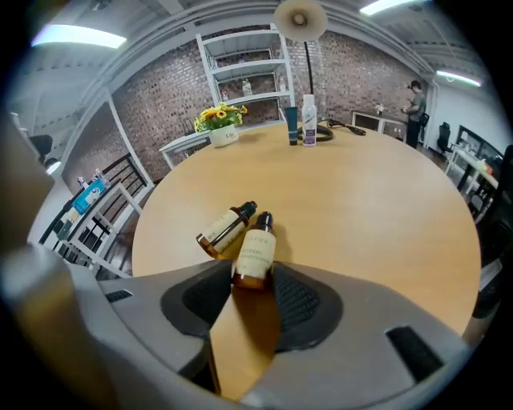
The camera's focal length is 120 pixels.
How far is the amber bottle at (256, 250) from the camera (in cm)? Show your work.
True size: about 3.1 cm
Edges: (242, 245), (274, 257)
Size in the image = sqrt((274 - 242)^2 + (257 - 245)^2) = 34 px
Distance from the camera = focal length * true size / size in the image = 120 * 3.1 / 34 = 10.9 cm
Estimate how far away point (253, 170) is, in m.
0.268
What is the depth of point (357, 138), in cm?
34.1
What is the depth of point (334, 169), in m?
0.215
